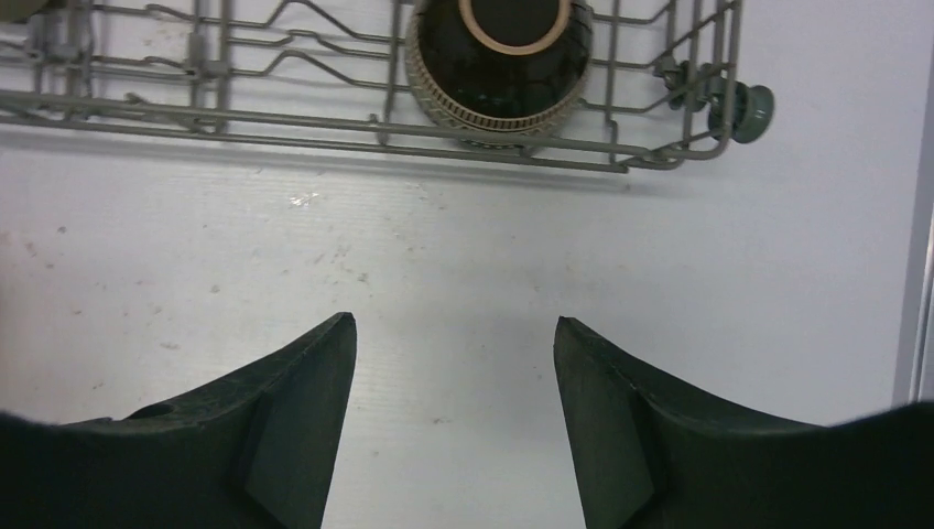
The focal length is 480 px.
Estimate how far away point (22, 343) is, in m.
0.28
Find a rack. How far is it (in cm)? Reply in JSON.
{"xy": [60, 52], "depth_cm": 27.6}
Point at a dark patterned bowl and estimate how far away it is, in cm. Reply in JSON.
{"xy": [497, 52], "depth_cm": 23.5}
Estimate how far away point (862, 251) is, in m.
0.34
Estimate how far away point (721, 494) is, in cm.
5.6
